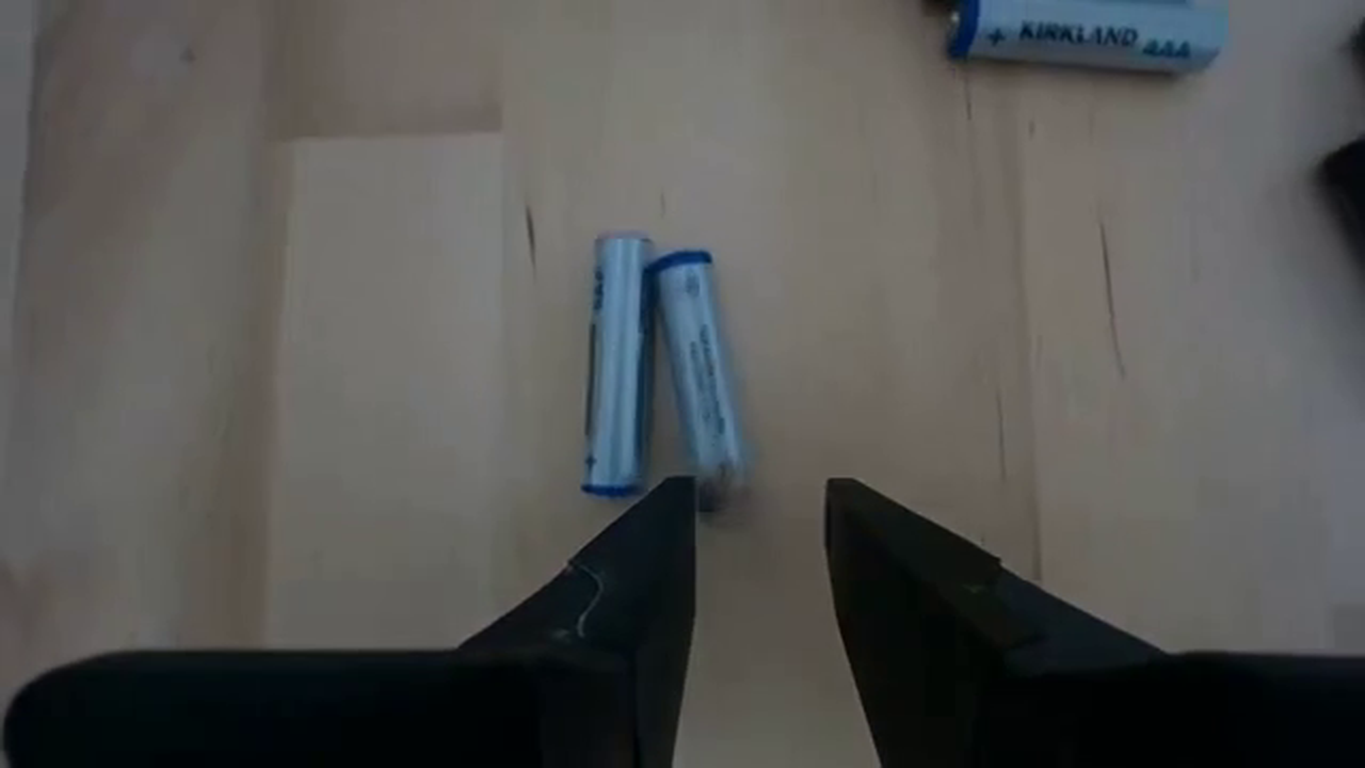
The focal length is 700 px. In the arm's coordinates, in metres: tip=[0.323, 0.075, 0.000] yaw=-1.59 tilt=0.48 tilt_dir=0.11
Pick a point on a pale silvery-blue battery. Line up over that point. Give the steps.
Pale silvery-blue battery: pixel (1154, 35)
Where the gripper would land: (753, 504)
Offset right in the picture ≈ 0.067 m
Offset up in the picture ≈ 0.077 m
Picture right, in the arm's axes = (cos(yaw), sin(yaw)) = (cos(-1.59), sin(-1.59)) = (-0.019, -1.000)
Picture up, in the arm's axes = (-sin(yaw), cos(yaw)) = (1.000, -0.019)
Move = offset right · picture right + offset up · picture up = 0.067 · (-0.019, -1.000) + 0.077 · (1.000, -0.019) = (0.076, -0.068) m
Goal = tip + move = (0.323, 0.075) + (0.076, -0.068) = (0.399, 0.007) m
Length of the move = √(0.076² + (-0.068)²) = 0.102 m
Lined up already (within 0.02 m)? 0.102 ≥ 0.02, so no
